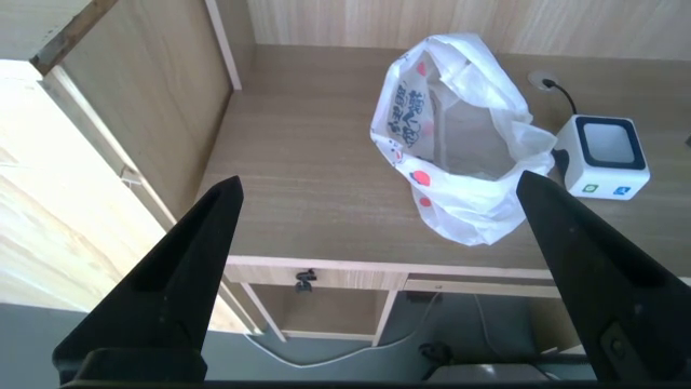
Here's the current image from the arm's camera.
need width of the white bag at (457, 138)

27.5 cm, roughly.

